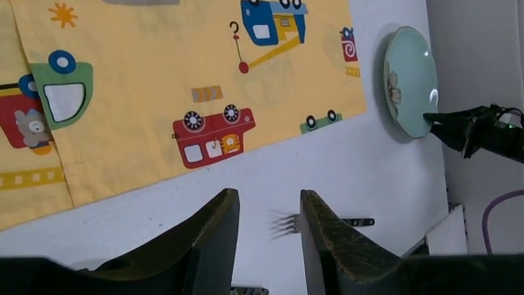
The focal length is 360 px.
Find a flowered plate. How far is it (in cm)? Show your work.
Pixel: (410, 67)
Edges: (407, 27), (414, 138)
Size in pixels = sqrt((414 - 407)**2 + (138 - 27)**2) = 111 px
Actual size ~ 20.0 cm
Depth = focal length * actual size / size in pixels = 360 * 20.0 / 111 = 64.9 cm
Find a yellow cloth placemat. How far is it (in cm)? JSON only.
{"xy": [185, 49], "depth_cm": 35.4}
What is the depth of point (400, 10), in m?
0.66
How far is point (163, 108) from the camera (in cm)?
33.8
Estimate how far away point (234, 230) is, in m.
0.14
